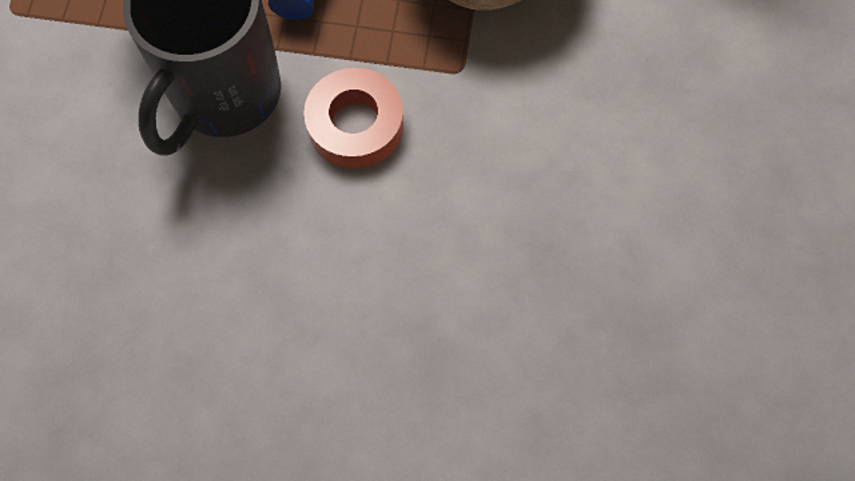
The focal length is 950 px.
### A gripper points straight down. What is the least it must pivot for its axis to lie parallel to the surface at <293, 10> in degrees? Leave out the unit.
0

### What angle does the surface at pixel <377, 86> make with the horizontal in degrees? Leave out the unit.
0

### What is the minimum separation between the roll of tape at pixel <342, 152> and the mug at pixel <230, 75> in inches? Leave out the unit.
0.9

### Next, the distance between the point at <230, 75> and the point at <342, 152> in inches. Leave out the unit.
3.4

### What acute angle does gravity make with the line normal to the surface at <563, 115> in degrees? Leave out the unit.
0

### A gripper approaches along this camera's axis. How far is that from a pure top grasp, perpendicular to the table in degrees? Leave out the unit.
20

